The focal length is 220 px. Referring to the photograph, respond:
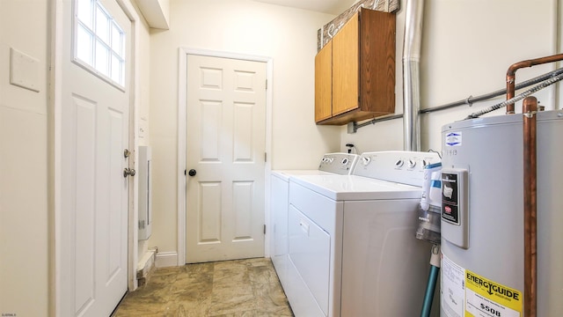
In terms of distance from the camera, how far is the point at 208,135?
2.18m

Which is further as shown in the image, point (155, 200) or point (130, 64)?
point (155, 200)

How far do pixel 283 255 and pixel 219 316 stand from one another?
571 mm

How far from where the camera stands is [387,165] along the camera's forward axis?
1.40 meters

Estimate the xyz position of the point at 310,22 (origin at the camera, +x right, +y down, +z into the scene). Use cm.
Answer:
(32, -148, 241)

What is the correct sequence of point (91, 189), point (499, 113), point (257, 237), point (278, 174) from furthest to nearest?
point (257, 237), point (278, 174), point (91, 189), point (499, 113)

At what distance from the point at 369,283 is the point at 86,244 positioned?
143 centimetres

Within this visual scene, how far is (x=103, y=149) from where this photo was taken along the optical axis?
4.35 feet

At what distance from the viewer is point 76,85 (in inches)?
42.2

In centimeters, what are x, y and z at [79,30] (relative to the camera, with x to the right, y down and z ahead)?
(-103, -65, 112)

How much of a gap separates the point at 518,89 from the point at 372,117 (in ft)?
3.26

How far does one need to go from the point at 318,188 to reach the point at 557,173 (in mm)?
727

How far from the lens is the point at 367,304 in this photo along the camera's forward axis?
0.93 metres

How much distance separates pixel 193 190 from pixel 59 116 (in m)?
1.32

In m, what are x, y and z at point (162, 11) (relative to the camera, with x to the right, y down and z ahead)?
(-0.98, -1.21, 1.82)

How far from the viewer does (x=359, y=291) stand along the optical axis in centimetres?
93

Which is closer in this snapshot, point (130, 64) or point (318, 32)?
point (130, 64)

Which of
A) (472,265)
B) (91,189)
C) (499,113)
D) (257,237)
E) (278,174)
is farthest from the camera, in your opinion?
(257,237)

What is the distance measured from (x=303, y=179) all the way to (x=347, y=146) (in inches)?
43.9

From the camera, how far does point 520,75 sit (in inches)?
37.4

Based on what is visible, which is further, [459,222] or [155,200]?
[155,200]

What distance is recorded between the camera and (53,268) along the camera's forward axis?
0.90m

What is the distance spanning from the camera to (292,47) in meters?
2.38
